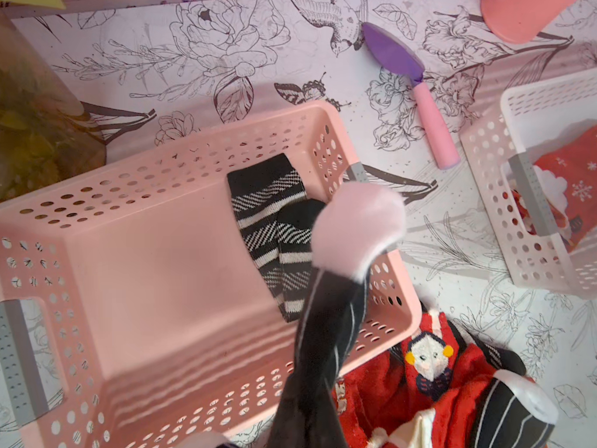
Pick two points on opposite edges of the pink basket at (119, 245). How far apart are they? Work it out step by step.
Real span ~ 21.1 cm
Opposite edges: (136, 155), (236, 432)
Span in pixels = sqrt((236 - 136)**2 + (432 - 155)**2) = 294 px
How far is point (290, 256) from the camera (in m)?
0.305
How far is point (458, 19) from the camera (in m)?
0.420
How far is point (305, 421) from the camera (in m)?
0.074
